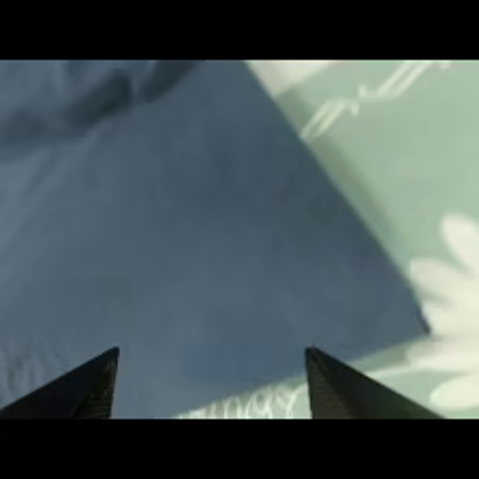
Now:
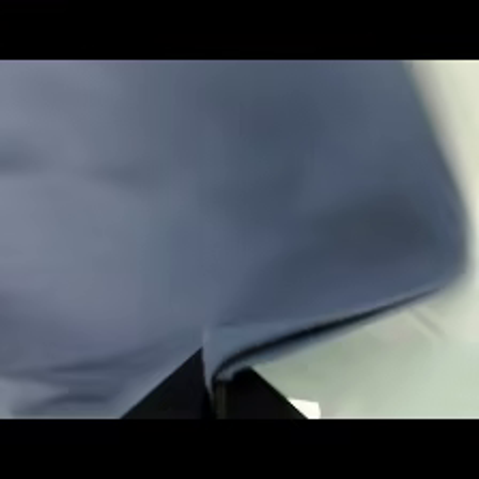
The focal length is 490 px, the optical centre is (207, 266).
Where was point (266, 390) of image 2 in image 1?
on the gripper
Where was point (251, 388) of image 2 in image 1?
on the gripper
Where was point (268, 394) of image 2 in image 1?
on the gripper
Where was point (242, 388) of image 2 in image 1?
on the gripper
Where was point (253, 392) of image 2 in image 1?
on the gripper
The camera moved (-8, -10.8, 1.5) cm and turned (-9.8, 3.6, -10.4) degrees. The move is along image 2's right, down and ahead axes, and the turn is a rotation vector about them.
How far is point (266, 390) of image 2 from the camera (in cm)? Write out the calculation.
Match in image 1: it moves with the camera, so can't triangulate
Estimated depth ~ 15.0 cm
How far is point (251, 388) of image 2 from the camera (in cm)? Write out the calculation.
Match in image 1: it moves with the camera, so can't triangulate
Estimated depth ~ 15.1 cm
